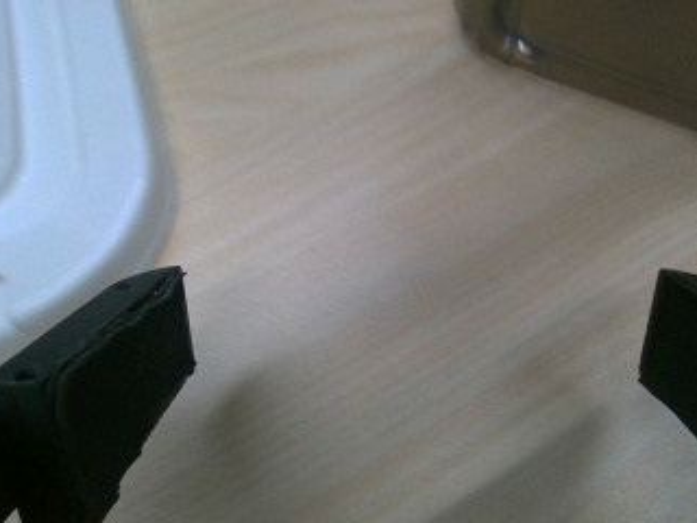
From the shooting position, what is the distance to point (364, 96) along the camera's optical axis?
15.2 centimetres

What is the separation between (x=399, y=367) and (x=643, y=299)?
0.066 metres

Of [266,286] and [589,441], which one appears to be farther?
[266,286]

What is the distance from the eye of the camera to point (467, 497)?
0.100m

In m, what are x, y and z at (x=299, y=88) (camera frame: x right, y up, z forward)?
(-0.016, 0.057, 0.155)

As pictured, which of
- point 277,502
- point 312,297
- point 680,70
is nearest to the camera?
point 277,502

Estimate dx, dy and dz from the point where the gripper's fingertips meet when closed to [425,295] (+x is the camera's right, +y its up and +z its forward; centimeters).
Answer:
(0.5, -0.1, 0.9)

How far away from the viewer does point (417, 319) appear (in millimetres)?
119

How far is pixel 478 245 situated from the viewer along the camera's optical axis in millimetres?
127

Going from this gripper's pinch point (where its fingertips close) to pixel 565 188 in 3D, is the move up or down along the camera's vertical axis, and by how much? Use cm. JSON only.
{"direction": "up", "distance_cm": 2.9}

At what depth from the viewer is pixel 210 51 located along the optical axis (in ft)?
0.538

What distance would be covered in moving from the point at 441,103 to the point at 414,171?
0.029m

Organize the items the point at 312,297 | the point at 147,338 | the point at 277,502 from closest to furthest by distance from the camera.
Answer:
1. the point at 147,338
2. the point at 277,502
3. the point at 312,297

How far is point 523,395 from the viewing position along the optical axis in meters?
0.109

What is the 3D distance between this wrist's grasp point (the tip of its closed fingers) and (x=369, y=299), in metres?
0.014

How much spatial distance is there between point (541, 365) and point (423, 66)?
0.342 feet

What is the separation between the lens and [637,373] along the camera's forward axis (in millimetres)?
110

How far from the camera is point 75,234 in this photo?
130 millimetres

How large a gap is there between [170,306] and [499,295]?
0.261ft

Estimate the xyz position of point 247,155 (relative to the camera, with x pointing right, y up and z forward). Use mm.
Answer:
(-30, 32, 143)

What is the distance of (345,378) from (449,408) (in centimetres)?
2.5

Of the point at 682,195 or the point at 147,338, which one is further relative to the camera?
the point at 682,195

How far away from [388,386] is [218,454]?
0.041 m

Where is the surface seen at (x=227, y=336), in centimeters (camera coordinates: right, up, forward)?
(-3.0, -1.9, 11.9)

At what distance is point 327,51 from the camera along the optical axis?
0.162 m

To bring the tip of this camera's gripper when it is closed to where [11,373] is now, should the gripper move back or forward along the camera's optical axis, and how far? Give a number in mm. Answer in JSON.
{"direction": "back", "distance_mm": 54}

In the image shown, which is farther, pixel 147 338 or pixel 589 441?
pixel 589 441
